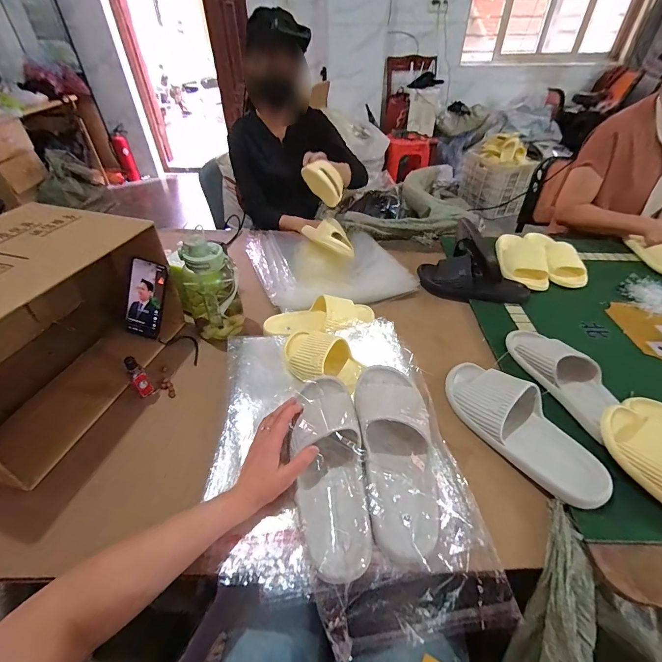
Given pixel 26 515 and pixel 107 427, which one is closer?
pixel 26 515

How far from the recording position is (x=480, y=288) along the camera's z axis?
84.3cm

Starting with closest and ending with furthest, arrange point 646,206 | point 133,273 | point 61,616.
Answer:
point 61,616, point 133,273, point 646,206

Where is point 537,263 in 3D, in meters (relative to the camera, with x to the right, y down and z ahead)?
(0.546, -0.177, 0.893)

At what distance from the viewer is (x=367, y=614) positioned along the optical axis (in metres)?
0.397

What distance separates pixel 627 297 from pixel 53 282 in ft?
3.936

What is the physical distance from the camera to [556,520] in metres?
0.466

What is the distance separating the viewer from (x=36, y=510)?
48.3cm

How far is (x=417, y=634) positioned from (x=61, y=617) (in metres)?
0.372

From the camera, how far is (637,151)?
992 millimetres

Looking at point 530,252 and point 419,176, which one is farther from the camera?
point 419,176

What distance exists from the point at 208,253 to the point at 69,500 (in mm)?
443

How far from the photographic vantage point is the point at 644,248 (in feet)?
3.306

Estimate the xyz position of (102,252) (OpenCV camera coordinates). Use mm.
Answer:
(-358, -123, 532)

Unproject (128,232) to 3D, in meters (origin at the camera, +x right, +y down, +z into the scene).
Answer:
(-0.335, -0.163, 0.562)

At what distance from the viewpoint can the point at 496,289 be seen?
835mm

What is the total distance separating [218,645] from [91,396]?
43.7 cm

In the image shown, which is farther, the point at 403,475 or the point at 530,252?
the point at 530,252

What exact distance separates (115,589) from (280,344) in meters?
0.439

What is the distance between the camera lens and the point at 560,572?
0.425m

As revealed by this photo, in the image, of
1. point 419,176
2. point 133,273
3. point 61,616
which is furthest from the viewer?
point 419,176

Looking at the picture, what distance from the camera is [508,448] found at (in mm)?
538

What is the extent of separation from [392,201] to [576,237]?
0.633 metres
